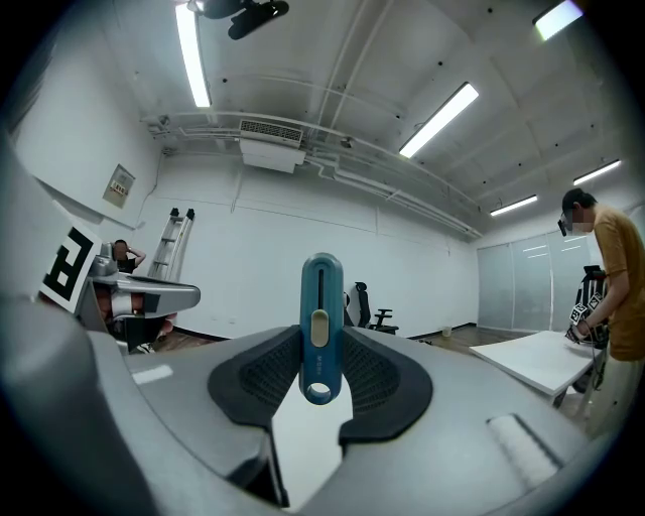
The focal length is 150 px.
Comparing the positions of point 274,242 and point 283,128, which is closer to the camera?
point 283,128

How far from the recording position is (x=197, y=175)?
4354 mm

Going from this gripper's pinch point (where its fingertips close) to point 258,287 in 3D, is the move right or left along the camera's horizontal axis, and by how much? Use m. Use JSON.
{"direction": "left", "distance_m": 1.762}

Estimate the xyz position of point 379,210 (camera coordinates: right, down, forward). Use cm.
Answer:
(246.4, -185.9, 584.9)

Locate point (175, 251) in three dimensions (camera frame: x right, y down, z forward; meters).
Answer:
(-4.058, -0.136, 3.488)

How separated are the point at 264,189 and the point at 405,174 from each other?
5.375 metres

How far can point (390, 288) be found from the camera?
541.3 cm

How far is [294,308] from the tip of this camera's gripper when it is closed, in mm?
4732

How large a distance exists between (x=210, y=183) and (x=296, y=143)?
130.17 inches

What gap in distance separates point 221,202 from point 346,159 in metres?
4.647

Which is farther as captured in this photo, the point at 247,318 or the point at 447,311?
the point at 447,311

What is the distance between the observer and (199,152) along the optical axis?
417.0cm

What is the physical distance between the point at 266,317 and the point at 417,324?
5.934 m

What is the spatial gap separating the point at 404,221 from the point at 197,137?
28.191 ft

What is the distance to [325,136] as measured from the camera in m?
4.319

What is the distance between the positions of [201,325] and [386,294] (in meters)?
6.267

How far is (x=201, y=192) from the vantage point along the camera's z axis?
4.331 m

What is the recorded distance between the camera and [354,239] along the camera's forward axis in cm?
535.1

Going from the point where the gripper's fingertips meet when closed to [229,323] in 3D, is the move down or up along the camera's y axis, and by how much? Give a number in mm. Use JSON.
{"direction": "down", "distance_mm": 1925}

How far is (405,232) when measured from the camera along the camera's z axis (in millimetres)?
6016

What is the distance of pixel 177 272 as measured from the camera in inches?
149.89

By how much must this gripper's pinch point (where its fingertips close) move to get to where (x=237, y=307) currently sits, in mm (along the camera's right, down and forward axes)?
(-2373, 1471, 4025)

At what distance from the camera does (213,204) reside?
4393 mm

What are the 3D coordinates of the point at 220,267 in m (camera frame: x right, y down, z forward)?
(-2.937, 0.341, 4.184)

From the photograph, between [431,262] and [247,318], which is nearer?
[247,318]
